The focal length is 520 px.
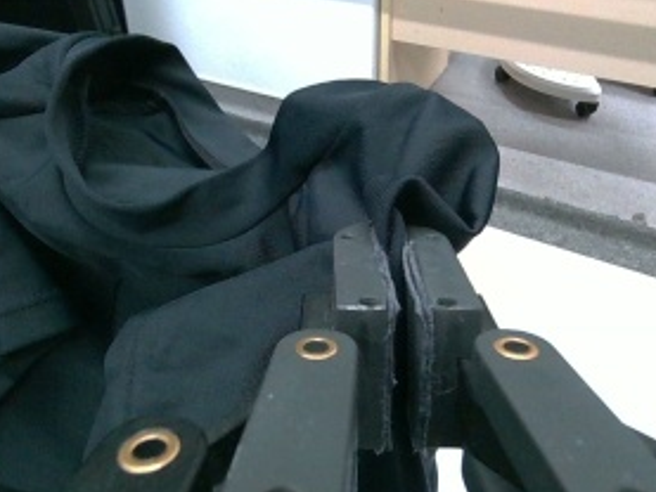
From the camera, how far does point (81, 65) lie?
0.599 feet

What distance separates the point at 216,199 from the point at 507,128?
1.60m

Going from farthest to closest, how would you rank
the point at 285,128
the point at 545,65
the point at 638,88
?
the point at 638,88, the point at 545,65, the point at 285,128

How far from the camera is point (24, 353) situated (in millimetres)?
189

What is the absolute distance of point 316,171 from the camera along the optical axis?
0.14 metres

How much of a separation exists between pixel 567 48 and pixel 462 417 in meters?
1.31

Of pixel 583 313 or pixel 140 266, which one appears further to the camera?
pixel 583 313

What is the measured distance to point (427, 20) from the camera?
4.246 feet

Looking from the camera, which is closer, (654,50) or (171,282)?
(171,282)

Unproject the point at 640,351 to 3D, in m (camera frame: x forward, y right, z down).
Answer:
(0.320, 0.198, 0.067)

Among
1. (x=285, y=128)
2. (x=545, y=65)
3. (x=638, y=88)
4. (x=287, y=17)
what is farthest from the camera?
(x=638, y=88)

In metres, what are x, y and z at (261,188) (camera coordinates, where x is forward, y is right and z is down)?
(0.151, -0.019, -0.017)

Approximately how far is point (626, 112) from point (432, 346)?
1880mm

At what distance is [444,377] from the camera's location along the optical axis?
7.7cm

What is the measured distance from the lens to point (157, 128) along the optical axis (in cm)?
20.3

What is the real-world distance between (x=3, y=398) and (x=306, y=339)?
17.4cm

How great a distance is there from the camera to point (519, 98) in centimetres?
172.7

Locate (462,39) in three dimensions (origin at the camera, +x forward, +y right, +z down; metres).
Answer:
(1.278, 0.342, -0.526)

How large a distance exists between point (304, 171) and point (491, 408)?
0.304 feet

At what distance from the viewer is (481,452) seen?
0.229 ft

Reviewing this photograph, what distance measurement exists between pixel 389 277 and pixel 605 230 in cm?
134.9

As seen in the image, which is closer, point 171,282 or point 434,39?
point 171,282

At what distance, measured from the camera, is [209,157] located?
0.656 feet
